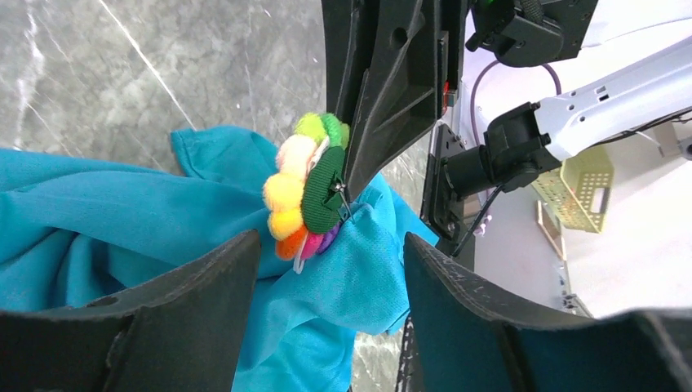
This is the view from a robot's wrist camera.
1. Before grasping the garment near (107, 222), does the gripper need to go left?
yep
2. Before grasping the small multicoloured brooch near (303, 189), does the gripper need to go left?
yep
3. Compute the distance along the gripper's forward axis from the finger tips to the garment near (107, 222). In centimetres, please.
1.2 centimetres
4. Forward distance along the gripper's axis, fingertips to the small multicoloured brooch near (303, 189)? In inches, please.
0.7 inches
